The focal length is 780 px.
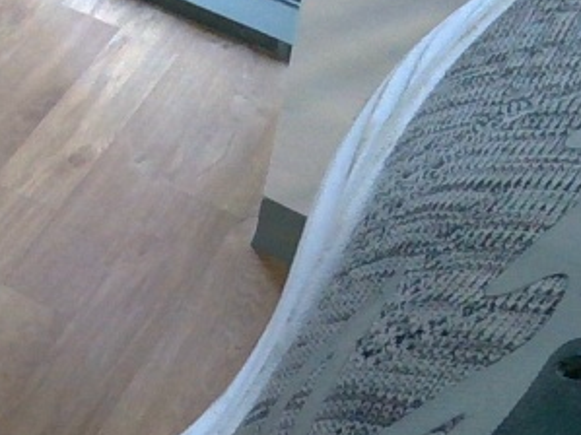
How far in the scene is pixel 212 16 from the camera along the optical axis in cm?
113.9

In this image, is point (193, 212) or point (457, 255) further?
point (193, 212)

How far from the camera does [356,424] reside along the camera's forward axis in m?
0.09

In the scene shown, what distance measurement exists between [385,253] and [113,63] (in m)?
1.06

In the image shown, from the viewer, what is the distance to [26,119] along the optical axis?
1.04 meters

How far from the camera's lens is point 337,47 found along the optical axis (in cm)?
64.5

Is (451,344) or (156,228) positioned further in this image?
(156,228)

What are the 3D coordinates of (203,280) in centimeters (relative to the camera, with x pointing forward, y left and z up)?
(93.4, 10.6, -7.6)

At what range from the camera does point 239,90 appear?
1.11 meters

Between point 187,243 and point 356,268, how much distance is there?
85.7 cm

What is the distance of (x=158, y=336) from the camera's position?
884 millimetres

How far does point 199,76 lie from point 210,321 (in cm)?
38.4

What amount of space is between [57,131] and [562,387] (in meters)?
1.03

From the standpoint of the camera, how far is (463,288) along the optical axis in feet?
0.31

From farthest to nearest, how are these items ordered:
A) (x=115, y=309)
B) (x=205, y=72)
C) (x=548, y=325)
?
1. (x=205, y=72)
2. (x=115, y=309)
3. (x=548, y=325)

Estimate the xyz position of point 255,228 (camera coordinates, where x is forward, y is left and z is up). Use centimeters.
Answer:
(92.7, 4.2, -1.4)

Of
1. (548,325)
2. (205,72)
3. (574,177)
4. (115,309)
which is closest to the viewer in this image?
(548,325)

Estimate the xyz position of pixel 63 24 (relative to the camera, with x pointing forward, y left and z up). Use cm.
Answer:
(114.6, 33.2, 28.1)

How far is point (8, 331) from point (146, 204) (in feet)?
0.78

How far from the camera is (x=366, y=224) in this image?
0.409 ft

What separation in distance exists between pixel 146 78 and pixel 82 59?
0.323ft

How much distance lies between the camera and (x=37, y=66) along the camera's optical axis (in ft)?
3.60

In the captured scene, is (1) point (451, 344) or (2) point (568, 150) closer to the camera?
(1) point (451, 344)
